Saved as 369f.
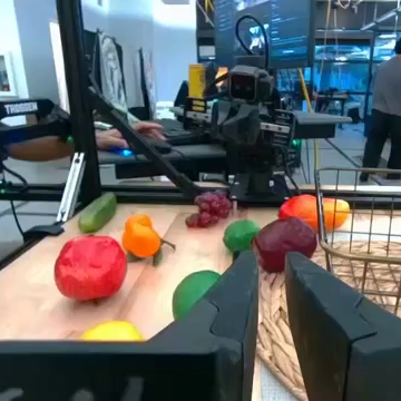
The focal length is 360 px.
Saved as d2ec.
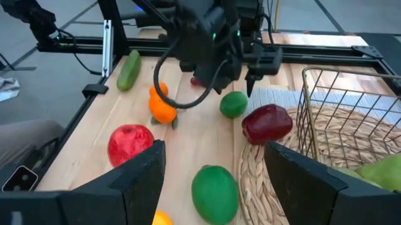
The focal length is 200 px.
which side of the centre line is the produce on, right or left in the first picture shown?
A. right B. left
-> B. left
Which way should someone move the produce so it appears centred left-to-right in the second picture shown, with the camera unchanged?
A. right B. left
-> B. left
